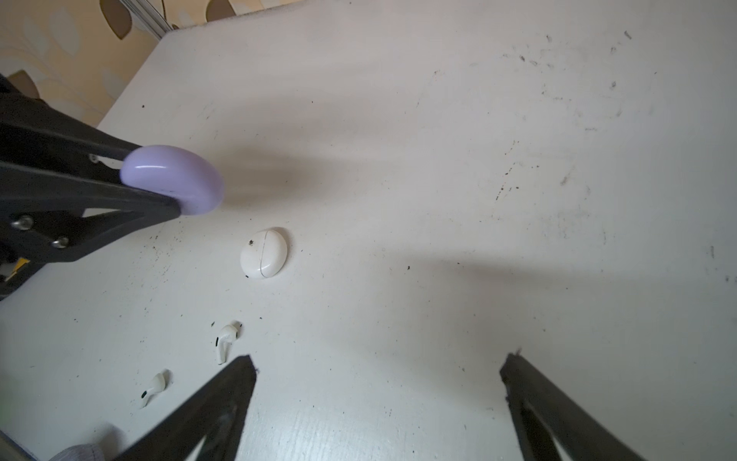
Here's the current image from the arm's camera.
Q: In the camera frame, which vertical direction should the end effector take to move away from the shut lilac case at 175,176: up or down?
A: Down.
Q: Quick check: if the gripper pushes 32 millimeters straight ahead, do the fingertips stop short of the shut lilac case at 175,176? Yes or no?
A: Yes.
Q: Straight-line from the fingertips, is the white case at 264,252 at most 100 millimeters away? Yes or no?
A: No.
